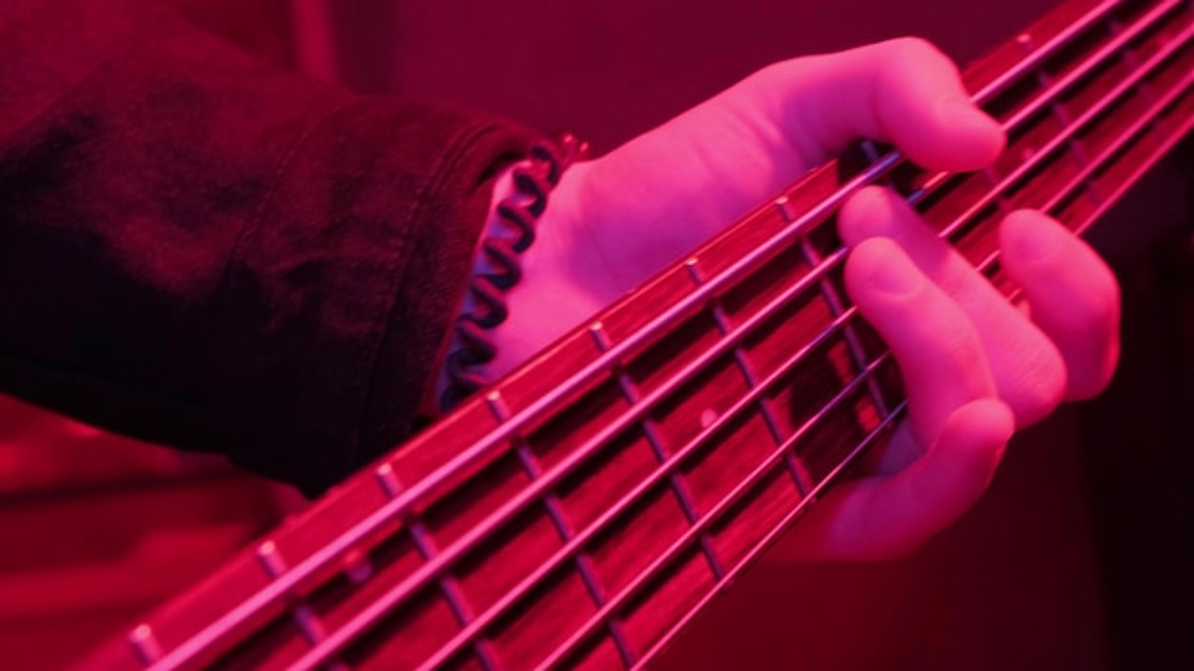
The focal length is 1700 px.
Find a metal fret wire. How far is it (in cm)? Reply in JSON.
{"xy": [754, 374], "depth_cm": 34.7}
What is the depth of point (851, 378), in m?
0.368
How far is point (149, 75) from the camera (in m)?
0.383
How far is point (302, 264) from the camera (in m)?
0.373
